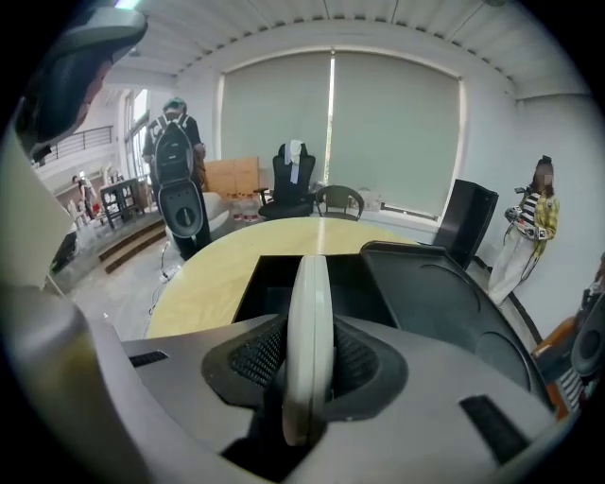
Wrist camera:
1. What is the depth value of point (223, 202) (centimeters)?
203.6 cm
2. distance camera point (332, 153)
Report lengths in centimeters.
192.6 cm
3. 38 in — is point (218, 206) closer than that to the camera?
no
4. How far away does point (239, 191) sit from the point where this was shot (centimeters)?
223.6 cm
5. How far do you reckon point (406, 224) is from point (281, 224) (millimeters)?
2161 mm
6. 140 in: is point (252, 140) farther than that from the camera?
no
